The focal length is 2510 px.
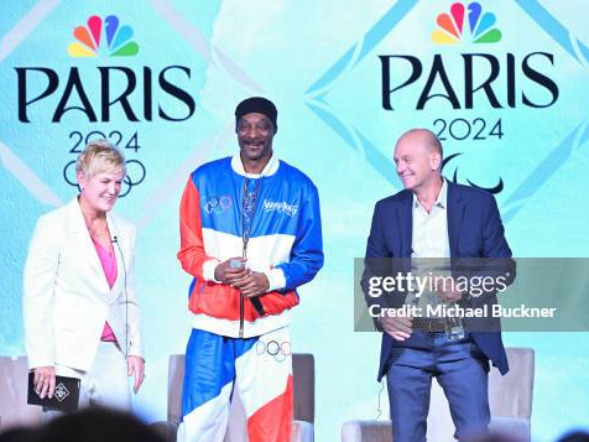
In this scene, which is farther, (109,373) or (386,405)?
(386,405)

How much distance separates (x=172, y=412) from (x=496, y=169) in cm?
179

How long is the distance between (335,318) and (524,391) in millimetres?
1011

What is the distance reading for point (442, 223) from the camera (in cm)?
968

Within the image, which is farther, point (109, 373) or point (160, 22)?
point (160, 22)

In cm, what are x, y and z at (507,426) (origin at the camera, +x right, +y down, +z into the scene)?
(85, 82, 1002)

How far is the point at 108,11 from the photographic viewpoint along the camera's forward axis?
11.2 meters

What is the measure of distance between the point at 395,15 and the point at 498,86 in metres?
0.55

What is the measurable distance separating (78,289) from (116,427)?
7.14m

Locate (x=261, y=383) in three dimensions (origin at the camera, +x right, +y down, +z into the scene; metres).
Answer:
(-0.12, 0.61, 9.50)

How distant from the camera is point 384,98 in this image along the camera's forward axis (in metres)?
11.0

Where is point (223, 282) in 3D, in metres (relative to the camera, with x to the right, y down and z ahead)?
(-0.27, 0.24, 9.57)

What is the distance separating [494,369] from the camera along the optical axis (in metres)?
10.4

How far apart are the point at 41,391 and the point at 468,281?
5.65 feet

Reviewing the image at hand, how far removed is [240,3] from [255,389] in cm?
233

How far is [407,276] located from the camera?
9.74 metres

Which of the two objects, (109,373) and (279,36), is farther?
(279,36)

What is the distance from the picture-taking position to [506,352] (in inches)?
415

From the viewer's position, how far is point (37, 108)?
11160 mm

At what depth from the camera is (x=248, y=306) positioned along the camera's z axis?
31.4 feet

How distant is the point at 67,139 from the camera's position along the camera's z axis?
11.1 m
